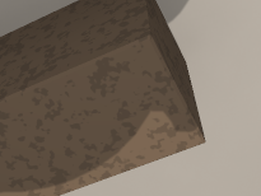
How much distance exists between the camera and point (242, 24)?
188 mm

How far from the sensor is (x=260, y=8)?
0.608 feet

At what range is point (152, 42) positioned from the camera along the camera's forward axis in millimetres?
138

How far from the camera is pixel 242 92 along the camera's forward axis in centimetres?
20.4

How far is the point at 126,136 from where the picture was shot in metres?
0.154

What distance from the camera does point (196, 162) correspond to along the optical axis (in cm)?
22.2
